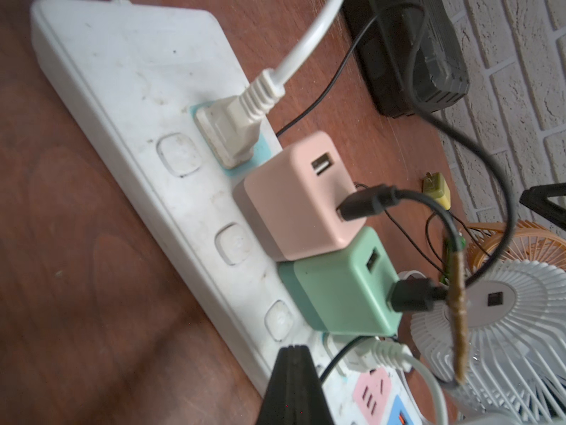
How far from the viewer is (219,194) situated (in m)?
0.110

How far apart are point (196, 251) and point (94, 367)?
5.2cm

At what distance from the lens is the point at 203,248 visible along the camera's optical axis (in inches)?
3.97

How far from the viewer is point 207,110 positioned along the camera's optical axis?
0.361 ft

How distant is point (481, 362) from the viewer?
0.537ft

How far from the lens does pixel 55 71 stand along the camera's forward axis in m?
0.092

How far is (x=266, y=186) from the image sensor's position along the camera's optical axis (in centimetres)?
9.8

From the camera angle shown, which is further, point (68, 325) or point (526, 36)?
point (526, 36)

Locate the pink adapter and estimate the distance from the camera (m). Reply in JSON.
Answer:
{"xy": [292, 195], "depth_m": 0.092}

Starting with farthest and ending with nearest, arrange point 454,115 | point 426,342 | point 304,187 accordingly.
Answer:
point 454,115, point 426,342, point 304,187

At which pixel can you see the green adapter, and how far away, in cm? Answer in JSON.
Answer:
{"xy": [343, 291], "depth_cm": 9.1}

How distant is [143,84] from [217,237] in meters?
0.066

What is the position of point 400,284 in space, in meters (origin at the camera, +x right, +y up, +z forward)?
(0.049, -0.028, 0.095)

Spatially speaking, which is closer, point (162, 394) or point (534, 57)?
point (162, 394)

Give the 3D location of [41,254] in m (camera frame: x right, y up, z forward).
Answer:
(-0.085, -0.014, 0.089)

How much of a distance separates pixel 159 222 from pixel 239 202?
34 mm

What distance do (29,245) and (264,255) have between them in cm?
8.4

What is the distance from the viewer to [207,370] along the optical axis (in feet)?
0.373

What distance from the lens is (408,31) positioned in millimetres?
262
